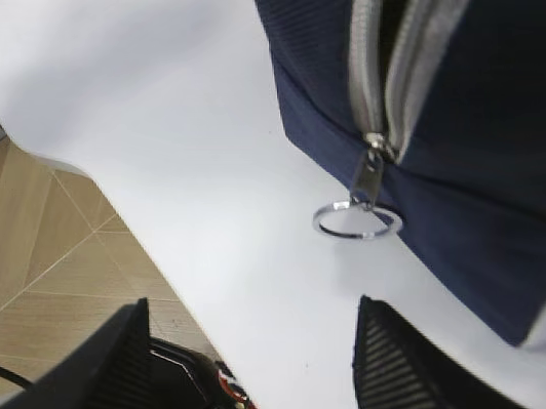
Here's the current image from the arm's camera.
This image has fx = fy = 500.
Determine the lateral and vertical displacement of the end effector required to align it with the bag at (438, 107) in the gripper's own frame. Shift 44 millimetres to the right and 50 millimetres up.
Along the approach direction, how far must the gripper still advance to reach the bag at (438, 107)? I'd say 17 millimetres.
